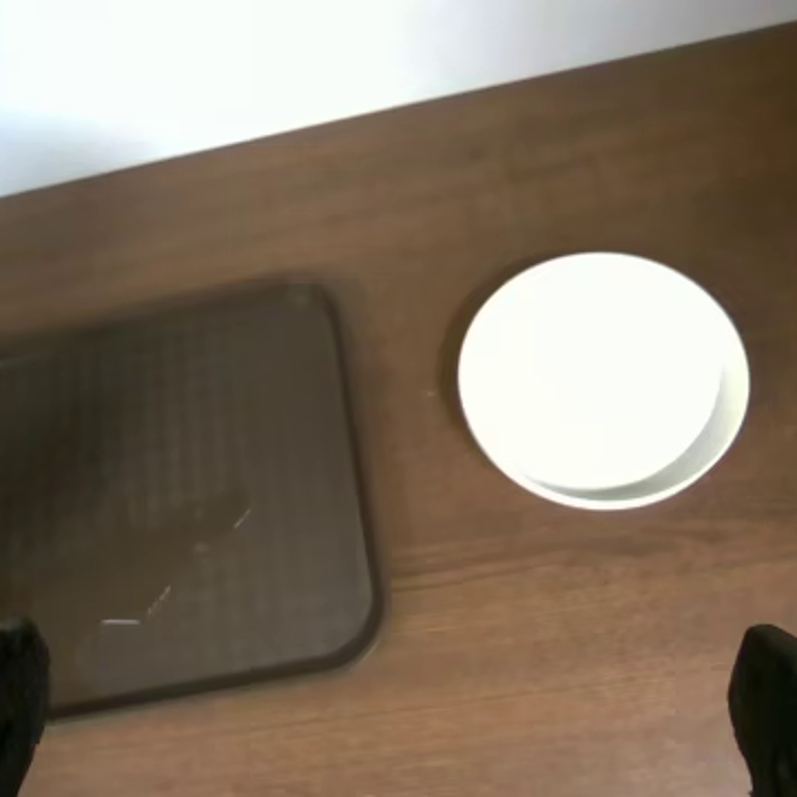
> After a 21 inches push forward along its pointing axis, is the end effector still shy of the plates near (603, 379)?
No
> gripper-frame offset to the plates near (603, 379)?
Right 15.0 centimeters, down 12.8 centimeters, forward 39.3 centimeters
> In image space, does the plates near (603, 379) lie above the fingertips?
Yes
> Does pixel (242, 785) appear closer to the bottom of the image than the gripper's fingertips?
Yes
